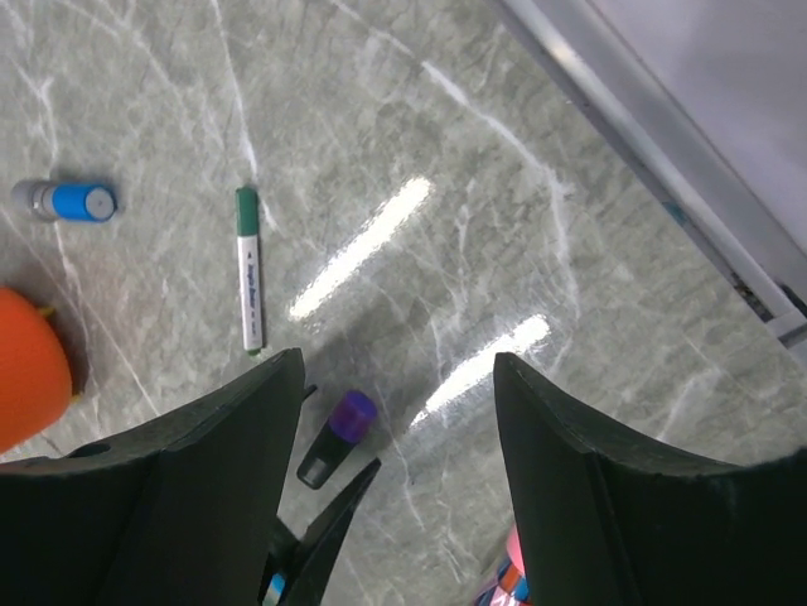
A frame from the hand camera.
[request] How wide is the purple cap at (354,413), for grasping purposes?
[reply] 2.8cm
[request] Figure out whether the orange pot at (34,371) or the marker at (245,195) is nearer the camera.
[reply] the marker
